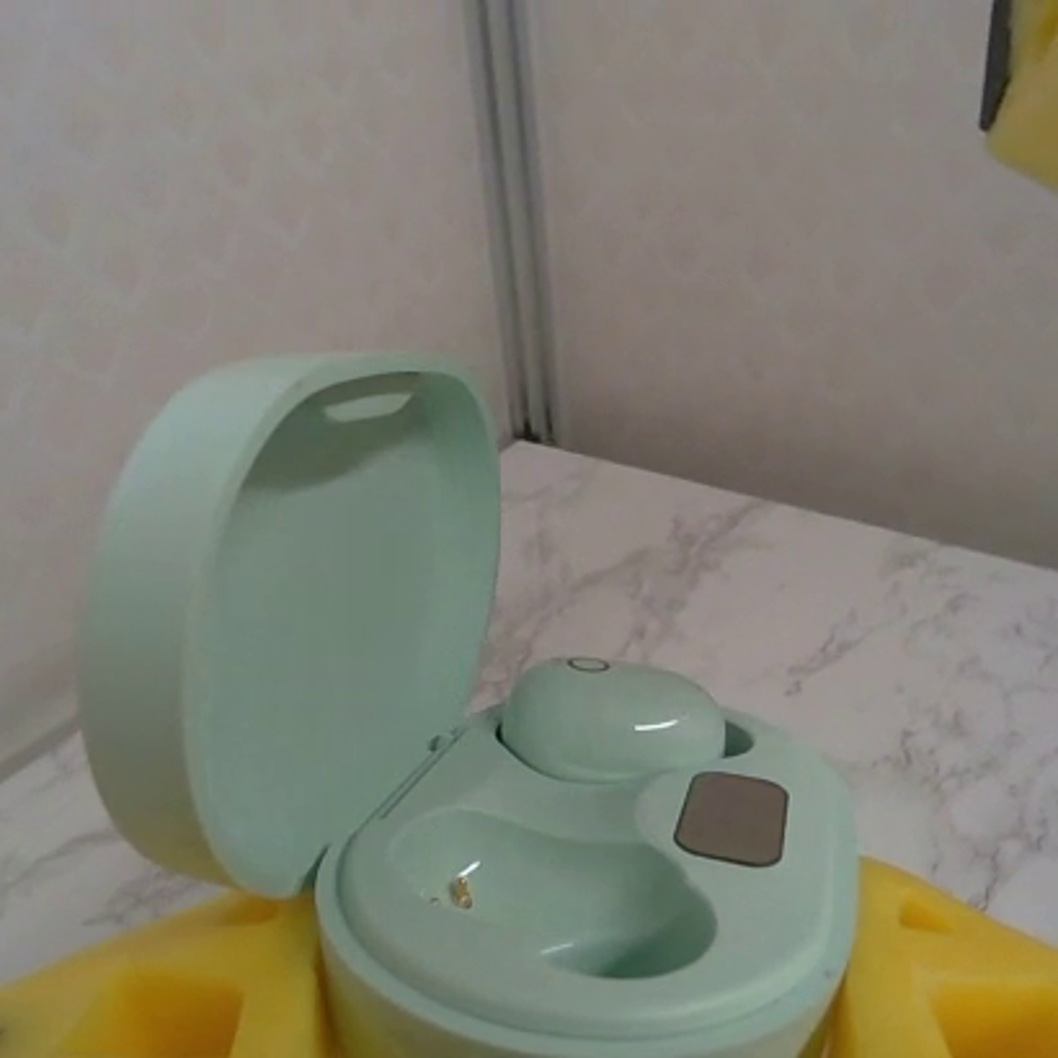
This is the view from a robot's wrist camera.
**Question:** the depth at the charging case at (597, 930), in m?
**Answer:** Roughly 0.074 m.

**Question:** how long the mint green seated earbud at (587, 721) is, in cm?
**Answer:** I make the mint green seated earbud at (587, 721) about 2.1 cm.

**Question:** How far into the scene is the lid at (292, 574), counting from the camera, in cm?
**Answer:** About 8.3 cm.

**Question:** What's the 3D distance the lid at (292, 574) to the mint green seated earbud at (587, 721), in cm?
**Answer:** The distance is about 2.9 cm.

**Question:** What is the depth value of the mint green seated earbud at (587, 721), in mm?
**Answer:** Maybe 92 mm.

